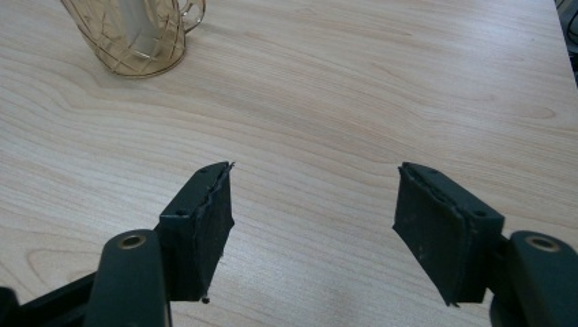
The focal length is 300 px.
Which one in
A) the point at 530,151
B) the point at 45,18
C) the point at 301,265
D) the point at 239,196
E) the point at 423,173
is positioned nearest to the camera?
the point at 423,173

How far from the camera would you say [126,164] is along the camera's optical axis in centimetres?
18.5

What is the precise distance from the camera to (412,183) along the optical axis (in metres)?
0.092

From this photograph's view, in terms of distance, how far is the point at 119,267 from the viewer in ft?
0.190

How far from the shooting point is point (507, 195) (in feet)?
0.590

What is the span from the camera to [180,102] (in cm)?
21.6

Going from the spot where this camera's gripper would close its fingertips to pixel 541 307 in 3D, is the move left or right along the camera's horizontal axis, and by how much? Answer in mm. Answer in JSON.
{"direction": "right", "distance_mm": 33}

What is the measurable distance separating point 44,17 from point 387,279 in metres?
0.361

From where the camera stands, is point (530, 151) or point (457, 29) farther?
point (457, 29)

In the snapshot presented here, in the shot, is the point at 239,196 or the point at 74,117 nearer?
the point at 239,196

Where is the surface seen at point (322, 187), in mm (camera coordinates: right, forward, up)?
(21, 179, -15)

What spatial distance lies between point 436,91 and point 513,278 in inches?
7.89

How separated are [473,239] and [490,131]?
7.00 inches

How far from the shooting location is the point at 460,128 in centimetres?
20.9

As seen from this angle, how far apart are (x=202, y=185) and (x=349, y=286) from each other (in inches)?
3.97

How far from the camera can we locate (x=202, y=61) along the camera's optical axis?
0.242m

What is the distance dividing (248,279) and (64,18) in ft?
0.975

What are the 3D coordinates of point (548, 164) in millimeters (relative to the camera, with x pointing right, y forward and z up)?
(172, 194, -1)

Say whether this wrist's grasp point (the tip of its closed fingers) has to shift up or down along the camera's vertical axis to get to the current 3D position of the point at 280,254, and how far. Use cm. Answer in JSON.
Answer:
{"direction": "down", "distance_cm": 4.1}

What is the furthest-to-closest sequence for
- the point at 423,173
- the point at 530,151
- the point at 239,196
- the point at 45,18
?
the point at 45,18
the point at 530,151
the point at 239,196
the point at 423,173

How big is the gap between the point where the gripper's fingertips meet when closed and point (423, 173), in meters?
0.039

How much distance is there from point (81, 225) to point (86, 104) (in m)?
0.098

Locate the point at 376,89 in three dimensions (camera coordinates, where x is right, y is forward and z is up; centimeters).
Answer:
(6.9, 23.0, 5.8)

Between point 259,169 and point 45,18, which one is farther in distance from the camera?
point 45,18

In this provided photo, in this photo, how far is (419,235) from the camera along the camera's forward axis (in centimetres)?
8.8

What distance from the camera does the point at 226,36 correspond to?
264 millimetres

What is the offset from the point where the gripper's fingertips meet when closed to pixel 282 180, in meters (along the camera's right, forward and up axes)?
(-0.012, 0.069, -0.004)
